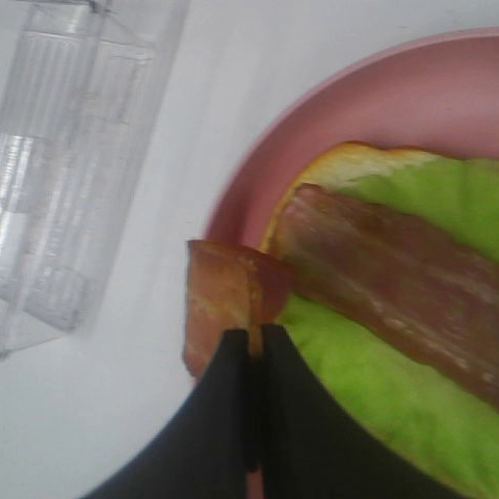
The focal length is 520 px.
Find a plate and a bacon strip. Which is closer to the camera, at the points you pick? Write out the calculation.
Plate: pixel (490, 93), depth ≈ 18.5 cm
Bacon strip: pixel (495, 326), depth ≈ 16.5 cm
Compare the depths: 16.5 < 18.5
Answer: bacon strip
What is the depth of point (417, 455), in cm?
17.6
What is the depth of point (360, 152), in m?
0.20
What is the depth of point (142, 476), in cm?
6.6
